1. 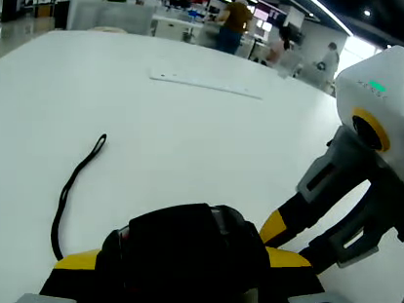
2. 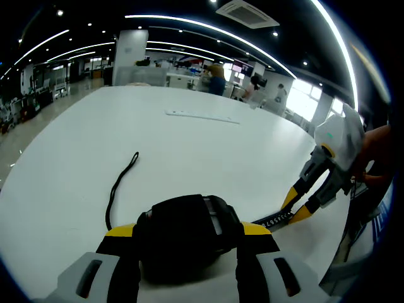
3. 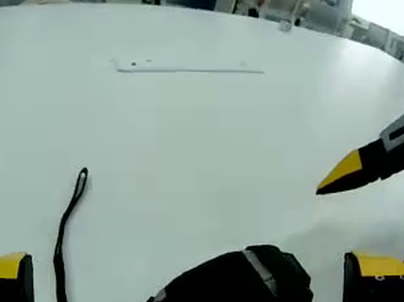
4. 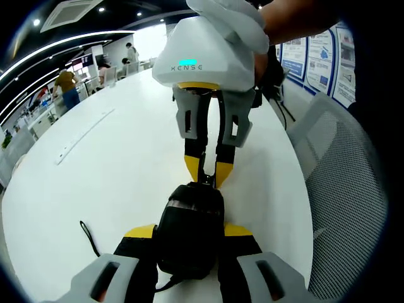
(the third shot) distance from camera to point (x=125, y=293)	168 millimeters
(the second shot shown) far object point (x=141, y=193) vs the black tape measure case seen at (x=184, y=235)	Point (x=141, y=193)
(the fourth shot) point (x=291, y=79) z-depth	1510 millimeters
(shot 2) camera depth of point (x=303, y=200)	229 millimeters
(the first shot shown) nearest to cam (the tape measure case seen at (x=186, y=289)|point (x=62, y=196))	The tape measure case seen at (x=186, y=289)
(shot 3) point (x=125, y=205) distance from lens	228 millimeters
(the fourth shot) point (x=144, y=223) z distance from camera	152 millimeters
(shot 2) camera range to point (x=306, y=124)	3632 millimeters
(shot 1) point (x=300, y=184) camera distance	154 millimeters
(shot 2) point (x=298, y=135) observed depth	786 millimeters
